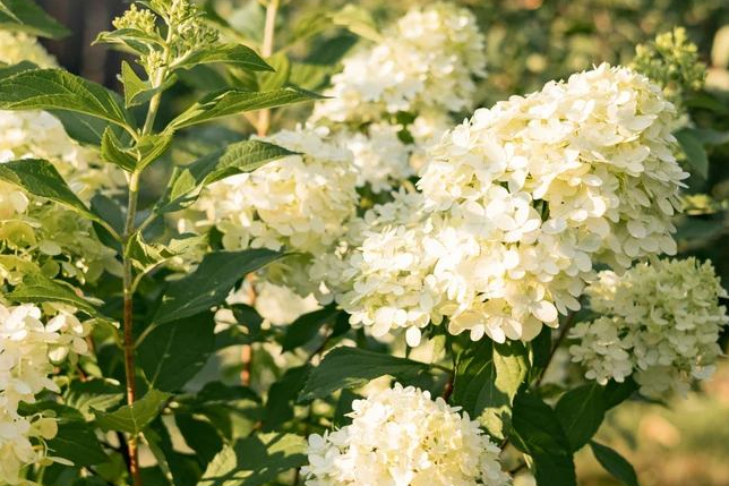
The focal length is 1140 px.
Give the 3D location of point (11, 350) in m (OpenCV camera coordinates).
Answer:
(-0.32, 0.10, 1.01)

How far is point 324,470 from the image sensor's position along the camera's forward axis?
1.06 m

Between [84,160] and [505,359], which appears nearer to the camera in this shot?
[505,359]

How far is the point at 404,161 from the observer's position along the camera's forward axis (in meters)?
1.45

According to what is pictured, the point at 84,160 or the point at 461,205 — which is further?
the point at 84,160

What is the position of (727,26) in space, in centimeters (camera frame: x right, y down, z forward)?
(87, -52, 276)

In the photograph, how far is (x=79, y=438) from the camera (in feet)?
3.63

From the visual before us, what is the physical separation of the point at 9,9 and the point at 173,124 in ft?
0.79

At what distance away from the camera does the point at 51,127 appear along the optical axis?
4.36 feet

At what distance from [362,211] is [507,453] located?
40 cm

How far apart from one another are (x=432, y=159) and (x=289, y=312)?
58cm

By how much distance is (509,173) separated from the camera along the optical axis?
104 centimetres

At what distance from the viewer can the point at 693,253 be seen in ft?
7.65

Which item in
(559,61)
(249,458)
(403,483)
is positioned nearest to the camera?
(403,483)

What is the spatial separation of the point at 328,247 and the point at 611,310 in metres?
0.32

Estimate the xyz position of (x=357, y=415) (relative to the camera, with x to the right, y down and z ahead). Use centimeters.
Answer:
(-1, 16, 108)

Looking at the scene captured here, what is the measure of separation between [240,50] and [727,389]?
426cm

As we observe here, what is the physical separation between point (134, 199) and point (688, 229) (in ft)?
2.34

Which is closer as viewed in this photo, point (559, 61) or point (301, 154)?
point (301, 154)

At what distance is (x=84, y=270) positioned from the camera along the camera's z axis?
47.1 inches

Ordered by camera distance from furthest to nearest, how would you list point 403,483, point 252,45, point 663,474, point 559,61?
point 663,474 → point 559,61 → point 252,45 → point 403,483

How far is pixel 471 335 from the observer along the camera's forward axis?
3.65ft

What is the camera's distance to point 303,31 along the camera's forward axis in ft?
5.19
